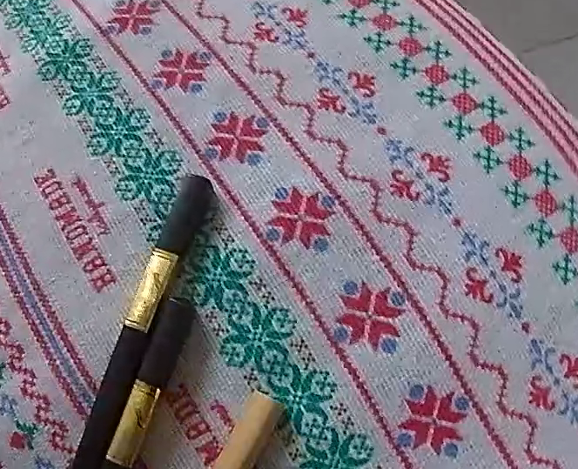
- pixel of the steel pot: not visible
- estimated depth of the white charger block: not in view
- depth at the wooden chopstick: 4.4in
